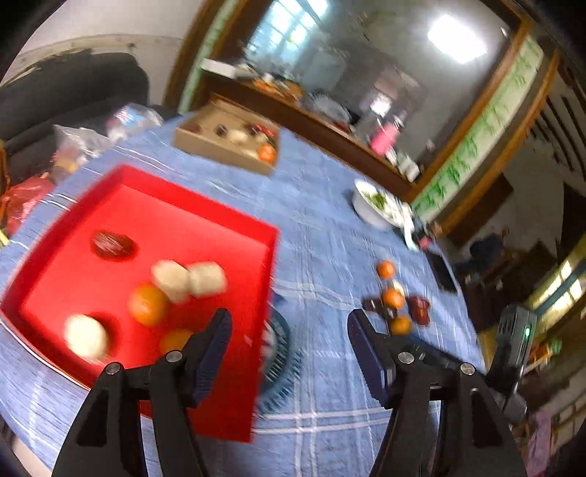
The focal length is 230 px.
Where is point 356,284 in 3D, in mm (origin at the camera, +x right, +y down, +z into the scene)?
(103, 49, 331)

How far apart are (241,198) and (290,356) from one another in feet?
0.79

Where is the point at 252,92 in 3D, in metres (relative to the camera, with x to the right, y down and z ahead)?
(-0.163, -0.713, 0.806)

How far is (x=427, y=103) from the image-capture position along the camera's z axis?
2.414 ft

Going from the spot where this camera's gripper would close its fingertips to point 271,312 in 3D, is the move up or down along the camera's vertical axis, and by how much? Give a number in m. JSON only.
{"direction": "down", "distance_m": 0.027}

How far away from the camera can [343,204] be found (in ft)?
1.65

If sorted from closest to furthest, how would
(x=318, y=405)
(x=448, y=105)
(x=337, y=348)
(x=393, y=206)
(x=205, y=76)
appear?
(x=318, y=405), (x=337, y=348), (x=393, y=206), (x=448, y=105), (x=205, y=76)

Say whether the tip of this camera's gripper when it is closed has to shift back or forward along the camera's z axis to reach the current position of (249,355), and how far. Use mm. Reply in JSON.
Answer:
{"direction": "forward", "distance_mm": 53}

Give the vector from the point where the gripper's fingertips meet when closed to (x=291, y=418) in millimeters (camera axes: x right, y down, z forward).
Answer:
(2, 113, 30)

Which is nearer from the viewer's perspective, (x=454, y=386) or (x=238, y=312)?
(x=454, y=386)

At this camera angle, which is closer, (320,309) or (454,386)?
(454,386)

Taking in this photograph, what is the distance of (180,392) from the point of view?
0.06 m

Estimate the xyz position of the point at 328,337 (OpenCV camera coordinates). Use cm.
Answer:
(4.5, 9.6, 24.3)

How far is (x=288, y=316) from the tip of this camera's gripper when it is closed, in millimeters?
112

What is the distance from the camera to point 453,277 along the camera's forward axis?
1.784ft

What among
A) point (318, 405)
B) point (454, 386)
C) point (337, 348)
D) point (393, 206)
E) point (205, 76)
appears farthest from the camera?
point (205, 76)

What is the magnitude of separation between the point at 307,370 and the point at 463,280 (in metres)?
3.42

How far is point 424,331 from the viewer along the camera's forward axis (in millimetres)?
337

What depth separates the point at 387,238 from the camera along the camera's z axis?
493mm

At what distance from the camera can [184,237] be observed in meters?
0.23

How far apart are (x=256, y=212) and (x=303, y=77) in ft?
3.23

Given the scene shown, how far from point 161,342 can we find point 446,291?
0.61 meters

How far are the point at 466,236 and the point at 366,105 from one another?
14.941 ft

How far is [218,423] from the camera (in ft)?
0.44

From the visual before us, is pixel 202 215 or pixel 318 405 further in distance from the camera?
pixel 202 215

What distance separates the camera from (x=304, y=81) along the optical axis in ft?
2.90

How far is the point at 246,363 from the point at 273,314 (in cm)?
6.3
